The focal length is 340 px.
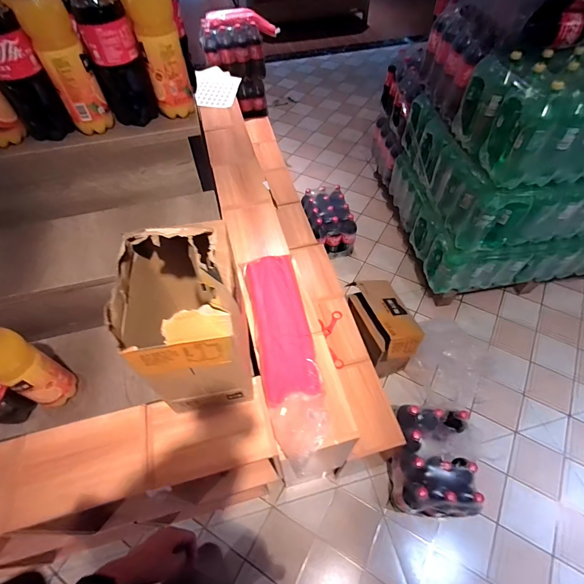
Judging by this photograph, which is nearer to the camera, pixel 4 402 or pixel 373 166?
pixel 4 402

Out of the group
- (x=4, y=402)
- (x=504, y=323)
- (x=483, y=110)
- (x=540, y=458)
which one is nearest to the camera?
(x=4, y=402)

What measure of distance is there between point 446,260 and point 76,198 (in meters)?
1.46

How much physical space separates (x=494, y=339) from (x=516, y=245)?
505 millimetres

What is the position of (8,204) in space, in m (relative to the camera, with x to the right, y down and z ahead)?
(-0.760, -0.236, 0.920)

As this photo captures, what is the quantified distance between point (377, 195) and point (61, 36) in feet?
6.56

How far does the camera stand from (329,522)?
4.329 feet

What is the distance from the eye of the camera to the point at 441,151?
151.3 cm

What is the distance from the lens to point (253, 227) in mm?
1251

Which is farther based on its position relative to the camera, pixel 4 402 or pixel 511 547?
pixel 511 547

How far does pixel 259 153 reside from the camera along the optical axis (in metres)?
2.04

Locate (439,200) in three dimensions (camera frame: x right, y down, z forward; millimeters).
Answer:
(682, -421, 1582)

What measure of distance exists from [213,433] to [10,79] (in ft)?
2.99

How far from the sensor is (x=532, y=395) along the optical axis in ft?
5.15

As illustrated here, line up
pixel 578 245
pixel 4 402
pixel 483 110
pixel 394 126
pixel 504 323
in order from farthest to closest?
1. pixel 394 126
2. pixel 504 323
3. pixel 578 245
4. pixel 483 110
5. pixel 4 402

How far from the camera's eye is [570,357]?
1.69 metres

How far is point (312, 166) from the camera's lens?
103.11 inches

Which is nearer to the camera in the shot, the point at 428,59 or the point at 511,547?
the point at 511,547

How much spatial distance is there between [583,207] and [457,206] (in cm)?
46.2

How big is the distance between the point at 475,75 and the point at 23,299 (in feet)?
5.24

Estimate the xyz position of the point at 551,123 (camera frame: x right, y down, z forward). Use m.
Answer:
(0.776, -0.503, 1.024)

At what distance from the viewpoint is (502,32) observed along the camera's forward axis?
1107 millimetres

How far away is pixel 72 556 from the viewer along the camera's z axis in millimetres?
1297
